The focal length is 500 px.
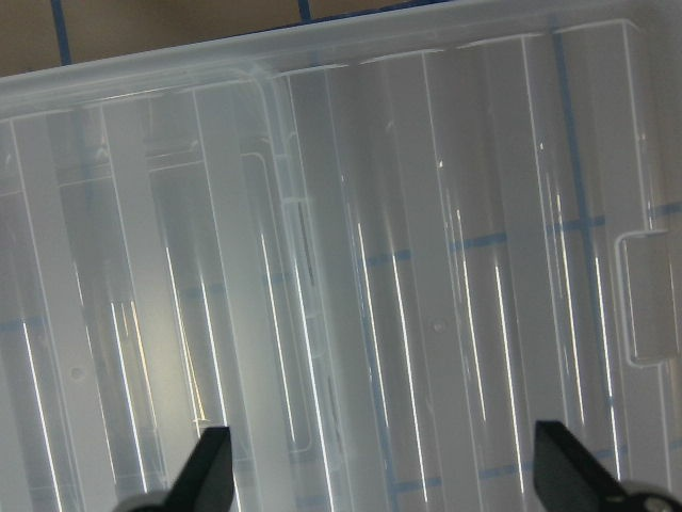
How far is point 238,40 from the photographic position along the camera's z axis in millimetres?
329

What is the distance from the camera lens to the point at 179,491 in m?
0.112

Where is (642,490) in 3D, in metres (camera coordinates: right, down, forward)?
(0.181, 0.142, 0.298)

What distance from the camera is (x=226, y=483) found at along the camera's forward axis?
139 millimetres

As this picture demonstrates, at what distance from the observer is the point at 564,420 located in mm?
295

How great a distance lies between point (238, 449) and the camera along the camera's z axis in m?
0.335

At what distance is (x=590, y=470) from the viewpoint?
116 mm

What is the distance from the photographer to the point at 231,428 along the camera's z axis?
13.18 inches

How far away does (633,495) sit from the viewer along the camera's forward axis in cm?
10.8

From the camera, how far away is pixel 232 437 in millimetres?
334

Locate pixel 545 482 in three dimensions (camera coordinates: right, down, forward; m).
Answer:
(0.056, 0.063, 0.138)
